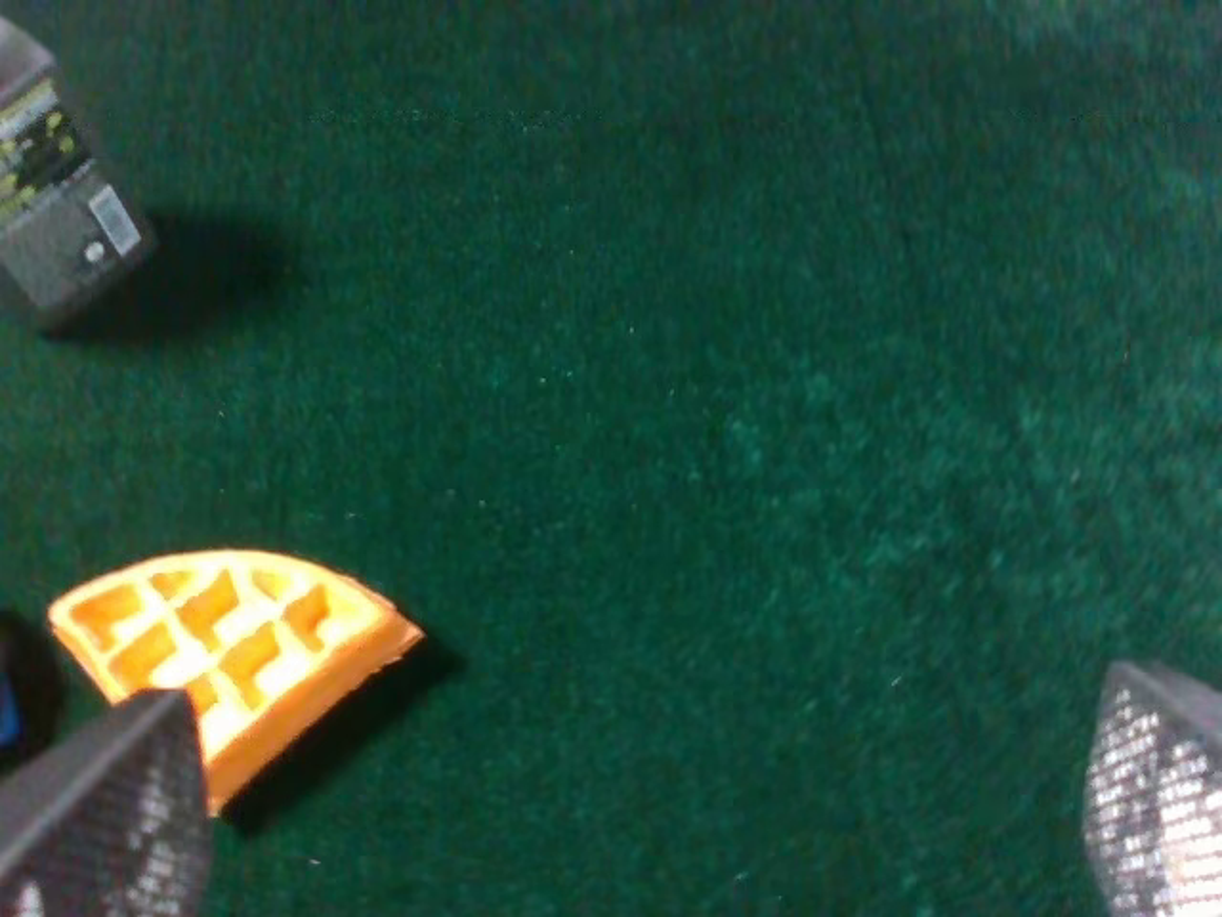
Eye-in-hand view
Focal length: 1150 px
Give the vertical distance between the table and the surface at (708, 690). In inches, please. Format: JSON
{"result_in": 0.0}

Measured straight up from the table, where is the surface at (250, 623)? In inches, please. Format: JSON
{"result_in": 1.4}

